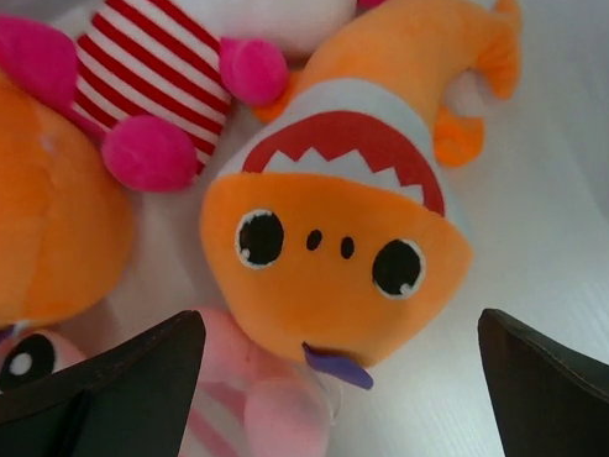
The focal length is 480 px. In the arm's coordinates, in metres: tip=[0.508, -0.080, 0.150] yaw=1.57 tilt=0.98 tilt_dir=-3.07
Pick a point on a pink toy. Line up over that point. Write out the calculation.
Pink toy: at (185, 37)
Going straight down, the gripper lands at: (351, 321)
Offset right in the image ≈ -0.078 m
Offset up in the image ≈ 0.132 m
Image right, in the arm's axes = (cos(yaw), sin(yaw)) = (cos(1.57), sin(1.57)) = (0.001, 1.000)
Image up, in the arm's axes = (-sin(yaw), cos(yaw)) = (-1.000, 0.001)
Move = offset right × image right + offset up × image up = -0.078 × (0.001, 1.000) + 0.132 × (-1.000, 0.001) = (-0.132, -0.078) m
Target = tip + move = (0.508, -0.080) + (-0.132, -0.078) = (0.376, -0.158) m
Distance to move = √((-0.132)² + (-0.078)²) = 0.153 m
Lined up before the move (within 0.02 m)? 0.153 ≥ 0.02, so no
